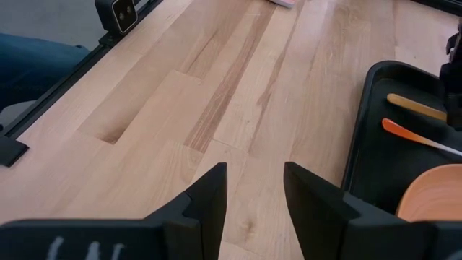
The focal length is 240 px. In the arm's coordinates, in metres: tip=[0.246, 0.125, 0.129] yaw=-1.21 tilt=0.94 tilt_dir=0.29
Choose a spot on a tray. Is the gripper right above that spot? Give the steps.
Tray: pixel (388, 159)
Where the gripper would land: (230, 230)
Gap right in the image ≈ 0.199 m
Gap up in the image ≈ 0.086 m
Image right, in the arm's axes = (cos(yaw), sin(yaw)) = (cos(-1.21), sin(-1.21)) = (0.353, -0.936)
Image up, in the arm's axes = (-sin(yaw), cos(yaw)) = (0.936, 0.353)
Move = gap right * image right + gap up * image up = 0.199 * (0.353, -0.936) + 0.086 * (0.936, 0.353) = (0.151, -0.156) m
Goal = tip + move = (0.246, 0.125) + (0.151, -0.156) = (0.397, -0.031) m
Distance to move = sqrt(0.151^2 + (-0.156)^2) = 0.217 m
Lined up (within 0.02 m)? 0.217 >= 0.02, so no
